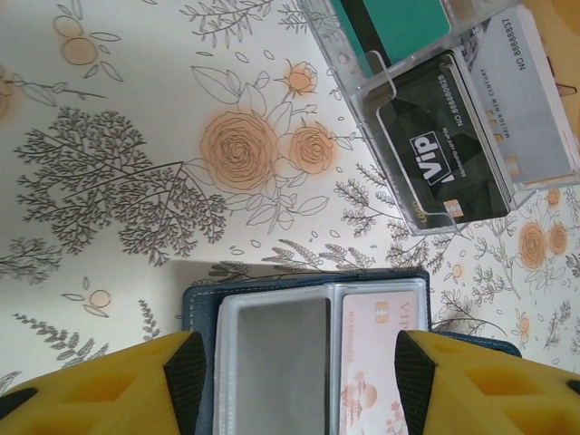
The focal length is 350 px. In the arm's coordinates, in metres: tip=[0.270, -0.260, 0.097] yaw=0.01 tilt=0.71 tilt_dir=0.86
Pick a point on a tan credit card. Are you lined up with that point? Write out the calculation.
Tan credit card: pixel (373, 316)
Going straight down, the gripper lands at: (225, 309)
Offset right in the image ≈ 0.091 m
Offset up in the image ≈ -0.016 m
Image right, in the arm's axes = (cos(yaw), sin(yaw)) = (cos(0.01), sin(0.01)) = (1.000, 0.010)
Image up, in the arm's axes = (-sin(yaw), cos(yaw)) = (-0.010, 1.000)
Move = offset right × image right + offset up × image up = 0.091 × (1.000, 0.010) + (-0.016) × (-0.010, 1.000) = (0.091, -0.015) m
New position = tip + move = (0.270, -0.260) + (0.091, -0.015) = (0.361, -0.275) m
Distance to move = √(0.091² + (-0.015)²) = 0.092 m
Lined up (within 0.02 m)? 0.092 ≥ 0.02, so no
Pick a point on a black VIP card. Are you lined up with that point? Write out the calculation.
Black VIP card: pixel (433, 131)
Going straight down, the gripper lands at: (225, 309)
Offset right in the image ≈ 0.109 m
Offset up in the image ≈ 0.085 m
Image right, in the arm's axes = (cos(yaw), sin(yaw)) = (cos(0.01), sin(0.01)) = (1.000, 0.010)
Image up, in the arm's axes = (-sin(yaw), cos(yaw)) = (-0.010, 1.000)
Move = offset right × image right + offset up × image up = 0.109 × (1.000, 0.010) + 0.085 × (-0.010, 1.000) = (0.108, 0.086) m
New position = tip + move = (0.270, -0.260) + (0.108, 0.086) = (0.378, -0.174) m
Distance to move = √(0.108² + 0.086²) = 0.138 m
Lined up (within 0.02 m)? 0.138 ≥ 0.02, so no
